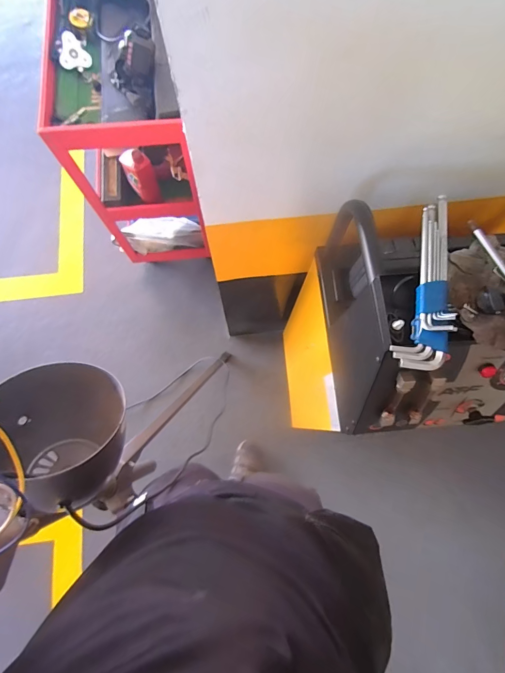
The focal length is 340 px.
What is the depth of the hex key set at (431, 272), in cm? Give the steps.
Opposite edges: (446, 198), (405, 369)
True size: about 20.5 cm
Size in the image = sqrt((446 - 405)^2 + (369 - 198)^2) = 176 px
Distance = focal length * true size / size in the image = 340 * 20.5 / 176 = 39.6 cm
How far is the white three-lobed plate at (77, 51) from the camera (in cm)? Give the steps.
Opposite edges: (68, 30), (68, 70)
True size: about 10.1 cm
Size in the image = 70 - 30 = 40 px
Distance = focal length * true size / size in the image = 340 * 10.1 / 40 = 85.8 cm
